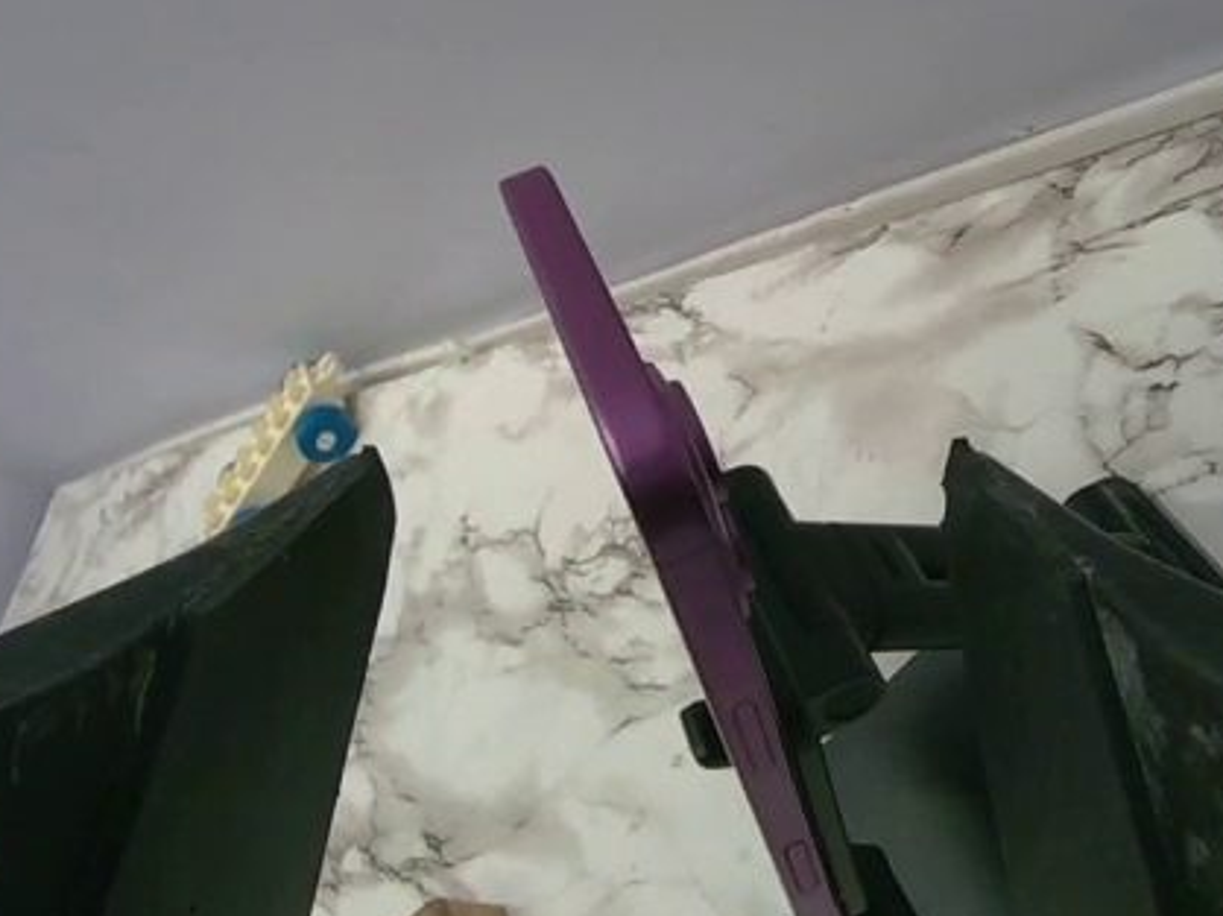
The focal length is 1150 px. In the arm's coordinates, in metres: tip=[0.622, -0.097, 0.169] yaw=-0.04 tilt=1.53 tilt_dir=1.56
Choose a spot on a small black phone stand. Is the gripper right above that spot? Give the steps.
Small black phone stand: pixel (940, 776)
Going straight down, the gripper lands at: (1172, 738)
Offset right in the picture ≈ -0.049 m
Offset up in the picture ≈ 0.000 m
Picture right, in the arm's axes = (cos(yaw), sin(yaw)) = (cos(-0.04), sin(-0.04)) = (0.999, -0.040)
Picture up, in the arm's axes = (-sin(yaw), cos(yaw)) = (0.040, 0.999)
Move = offset right × picture right + offset up × picture up = -0.049 × (0.999, -0.040) + 0.000 × (0.040, 0.999) = (-0.049, 0.002) m
Goal = tip + move = (0.622, -0.097) + (-0.049, 0.002) = (0.573, -0.095) m
Length of the move = √((-0.049)² + 0.002²) = 0.049 m
Lined up (within 0.02 m)? 0.049 ≥ 0.02, so no
